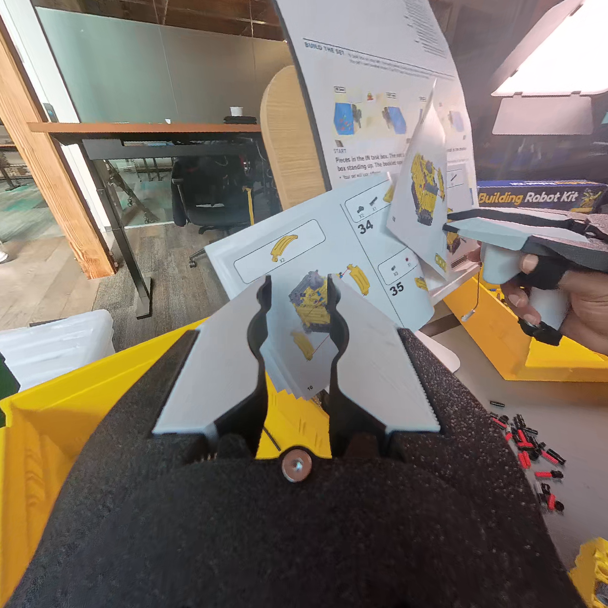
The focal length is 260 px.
straight-line distance the spot at (8, 7) to the spot at (222, 147) (feet) = 8.3
straight-line distance the spot at (535, 261) to the spot at (601, 164) (feet) = 1.9
straight-line distance the spot at (61, 151) to the spot at (385, 223) (feet) = 8.0
foreground pick, the spot at (222, 147) vs the spot at (385, 223) = spot at (385, 223)
